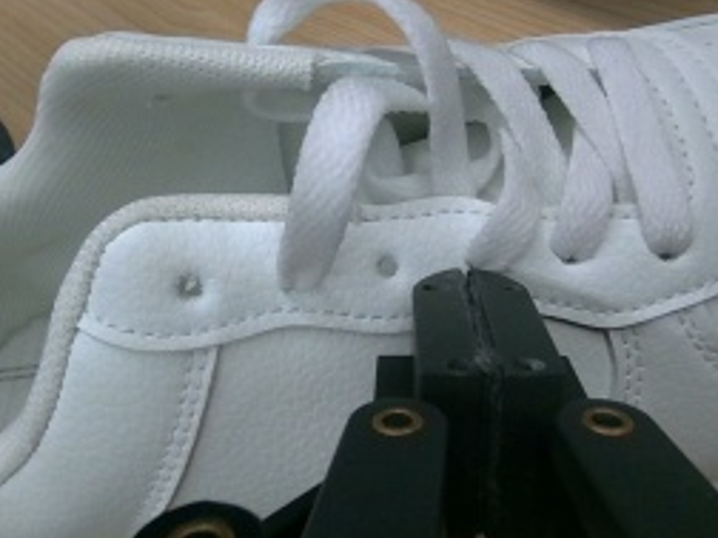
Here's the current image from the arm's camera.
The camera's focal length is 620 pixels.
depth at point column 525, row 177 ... 11 cm.
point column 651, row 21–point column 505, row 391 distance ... 18 cm.
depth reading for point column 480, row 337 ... 8 cm.
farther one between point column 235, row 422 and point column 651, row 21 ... Point column 651, row 21.
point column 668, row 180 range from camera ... 11 cm.
